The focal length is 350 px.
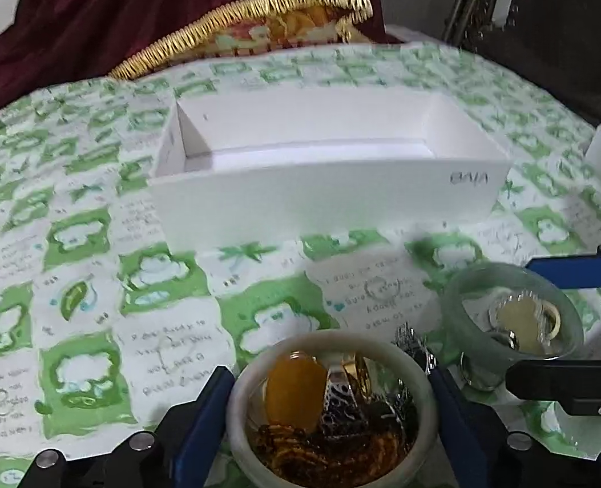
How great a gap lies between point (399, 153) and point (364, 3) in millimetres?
273

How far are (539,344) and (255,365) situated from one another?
12.0 cm

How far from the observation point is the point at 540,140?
28.7 centimetres

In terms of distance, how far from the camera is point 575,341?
117mm

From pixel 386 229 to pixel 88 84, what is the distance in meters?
0.395

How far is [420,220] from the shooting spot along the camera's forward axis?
7.27 inches

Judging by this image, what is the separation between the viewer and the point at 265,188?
0.504 feet

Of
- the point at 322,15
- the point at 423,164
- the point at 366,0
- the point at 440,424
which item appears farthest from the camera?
the point at 322,15

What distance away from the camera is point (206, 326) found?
14.1cm

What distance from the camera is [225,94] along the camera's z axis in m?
0.209

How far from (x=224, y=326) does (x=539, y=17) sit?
2.846ft

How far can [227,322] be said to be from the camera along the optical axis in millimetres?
143

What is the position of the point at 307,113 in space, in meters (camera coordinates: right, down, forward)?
(0.004, -0.089, 0.227)

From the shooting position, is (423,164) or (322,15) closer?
(423,164)

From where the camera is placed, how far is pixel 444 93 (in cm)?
34.2

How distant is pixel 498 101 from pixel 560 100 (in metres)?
0.300

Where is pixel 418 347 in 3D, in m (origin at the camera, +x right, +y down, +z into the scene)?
(0.048, 0.042, 0.134)

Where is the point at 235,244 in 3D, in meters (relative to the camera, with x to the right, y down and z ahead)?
(-0.033, 0.000, 0.174)

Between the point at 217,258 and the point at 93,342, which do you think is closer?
the point at 93,342

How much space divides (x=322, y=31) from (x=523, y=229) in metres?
0.412

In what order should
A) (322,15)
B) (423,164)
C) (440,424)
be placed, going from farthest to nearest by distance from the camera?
(322,15)
(423,164)
(440,424)

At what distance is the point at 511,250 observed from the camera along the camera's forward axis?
17.7 centimetres

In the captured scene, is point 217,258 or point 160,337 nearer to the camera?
point 160,337
